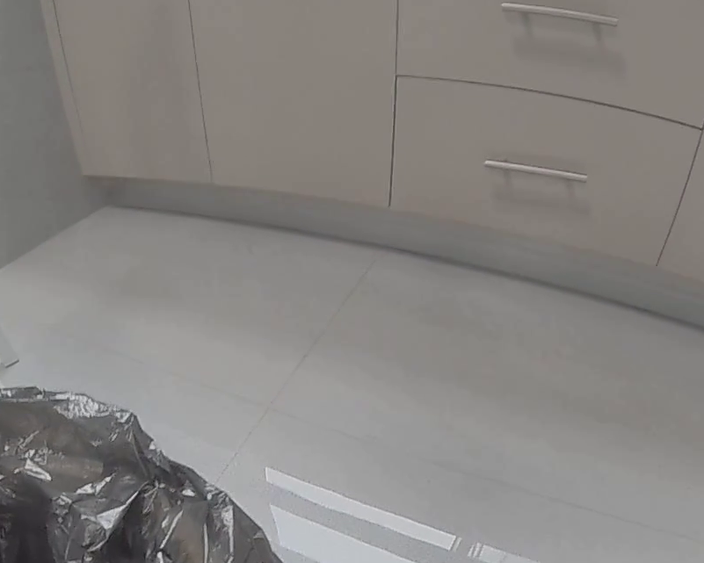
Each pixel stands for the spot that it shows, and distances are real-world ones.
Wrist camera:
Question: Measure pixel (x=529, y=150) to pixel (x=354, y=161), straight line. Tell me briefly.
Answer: Around 0.286 meters, point to point.

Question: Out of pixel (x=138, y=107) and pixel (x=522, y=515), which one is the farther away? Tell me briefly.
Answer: The farther one is pixel (x=138, y=107).

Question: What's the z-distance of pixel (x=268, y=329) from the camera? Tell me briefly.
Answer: Estimated at 0.687 meters.

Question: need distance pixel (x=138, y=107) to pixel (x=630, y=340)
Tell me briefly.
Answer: 1.034 meters

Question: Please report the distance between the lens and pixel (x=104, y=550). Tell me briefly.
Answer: 0.139 meters or so.

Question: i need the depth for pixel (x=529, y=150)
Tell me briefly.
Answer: Around 0.671 meters.

